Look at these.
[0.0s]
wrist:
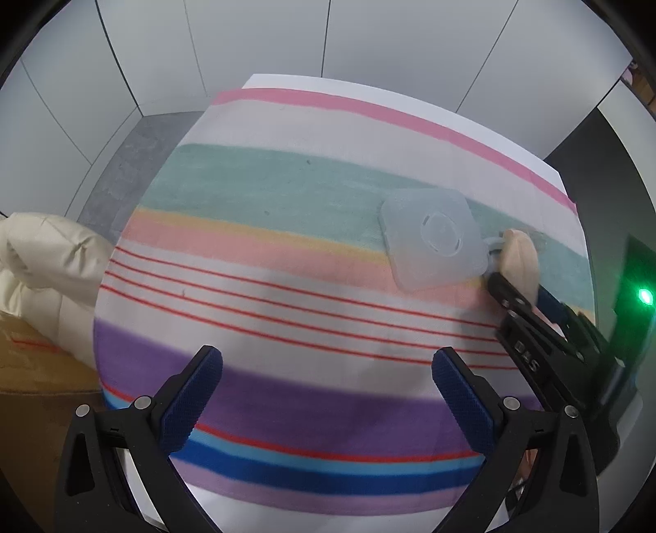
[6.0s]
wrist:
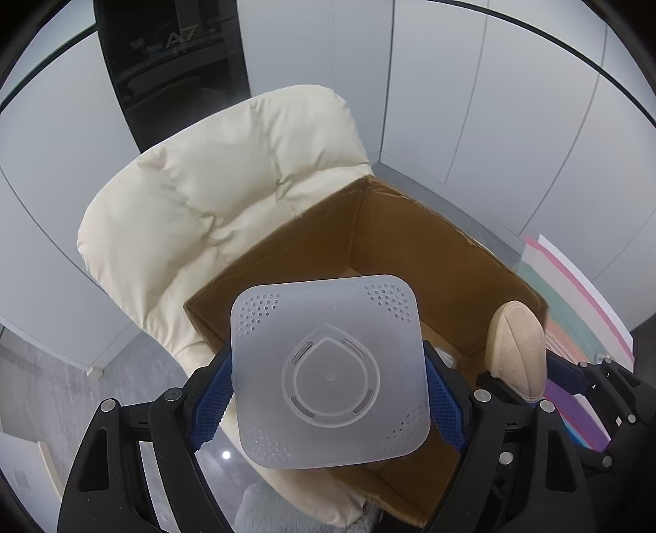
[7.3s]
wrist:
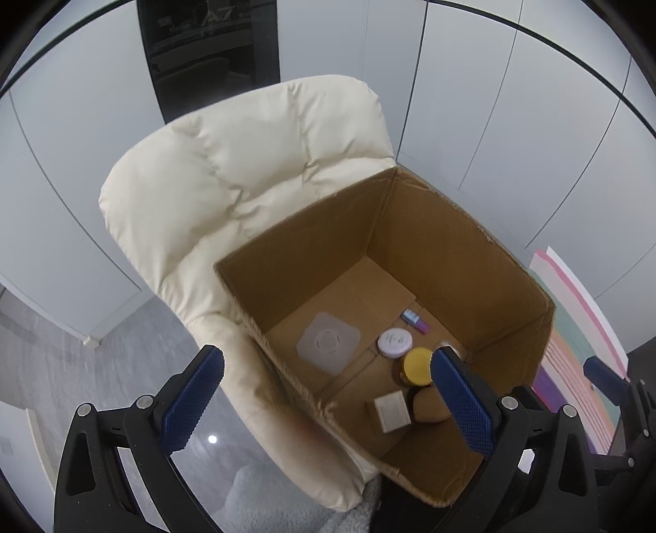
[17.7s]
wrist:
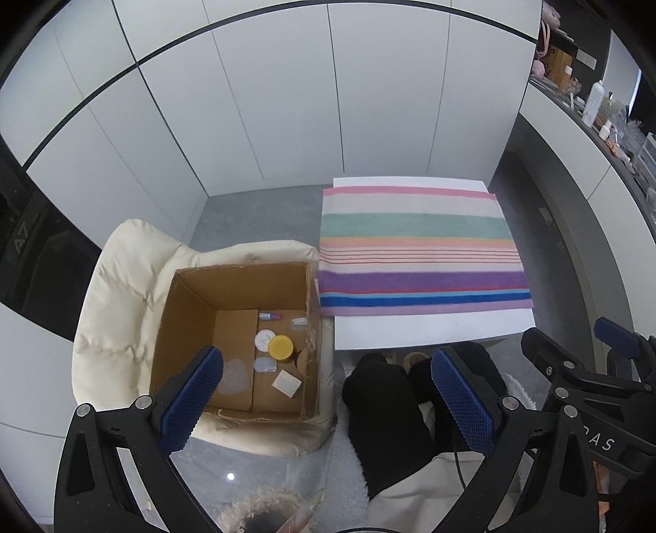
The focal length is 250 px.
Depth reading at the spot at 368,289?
23.6 inches.
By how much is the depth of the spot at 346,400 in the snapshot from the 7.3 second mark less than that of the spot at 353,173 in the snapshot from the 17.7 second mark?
38.2 inches.
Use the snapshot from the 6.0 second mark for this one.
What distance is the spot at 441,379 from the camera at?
3.2 inches.
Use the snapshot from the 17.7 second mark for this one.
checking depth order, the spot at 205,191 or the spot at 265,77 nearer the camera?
The spot at 265,77.
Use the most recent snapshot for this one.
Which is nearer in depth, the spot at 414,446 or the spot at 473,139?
The spot at 414,446.
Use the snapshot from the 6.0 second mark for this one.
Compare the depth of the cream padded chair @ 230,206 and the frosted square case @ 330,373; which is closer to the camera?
The frosted square case.
